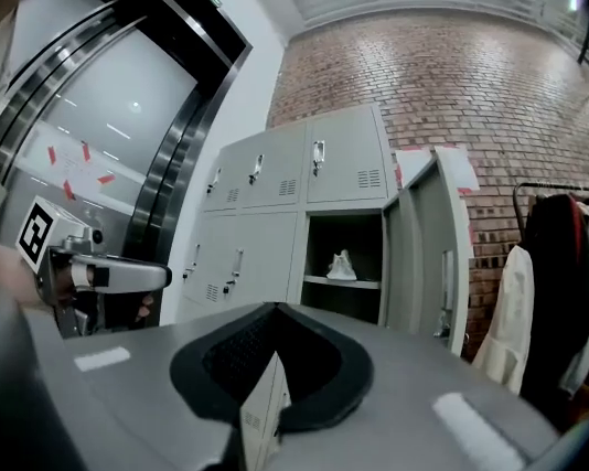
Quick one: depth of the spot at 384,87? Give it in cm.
98.4cm or so.
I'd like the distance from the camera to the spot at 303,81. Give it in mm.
Its depth is about 1381mm.
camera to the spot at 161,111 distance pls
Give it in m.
The spot at 161,111 sits about 0.712m away.
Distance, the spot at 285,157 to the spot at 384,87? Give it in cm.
Roughly 121.6cm.
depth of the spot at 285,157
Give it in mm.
It's about 662mm away.
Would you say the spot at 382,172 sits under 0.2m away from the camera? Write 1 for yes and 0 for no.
0
